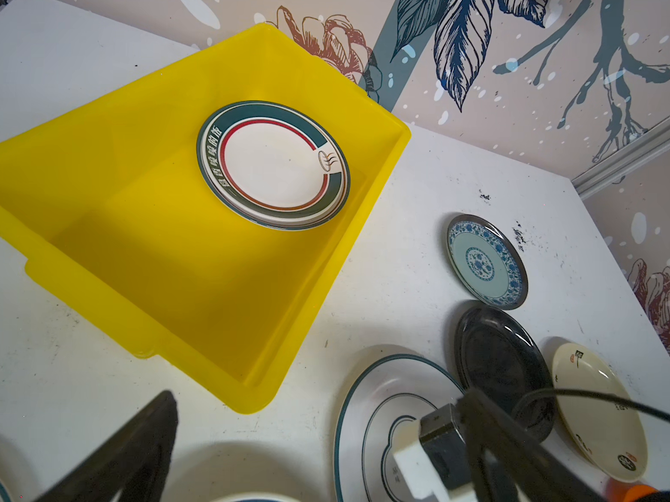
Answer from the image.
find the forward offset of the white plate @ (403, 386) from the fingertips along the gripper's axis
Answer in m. Looks like 0.148 m.
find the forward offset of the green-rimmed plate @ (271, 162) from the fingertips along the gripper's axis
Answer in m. Looks like 0.321 m.
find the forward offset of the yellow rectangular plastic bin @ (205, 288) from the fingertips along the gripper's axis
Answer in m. Looks like 0.178 m.
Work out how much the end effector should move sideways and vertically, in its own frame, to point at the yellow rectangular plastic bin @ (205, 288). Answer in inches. It's 4.4 in to the left and 3.4 in down in the gripper's frame.
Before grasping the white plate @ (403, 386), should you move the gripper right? yes
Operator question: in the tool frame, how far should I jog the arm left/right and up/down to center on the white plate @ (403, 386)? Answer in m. The sideways and vertical offset from the gripper's axis to the white plate @ (403, 386) is 0.092 m to the right and 0.185 m down.
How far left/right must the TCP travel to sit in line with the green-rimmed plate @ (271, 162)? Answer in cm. 5.9 cm to the left, approximately.
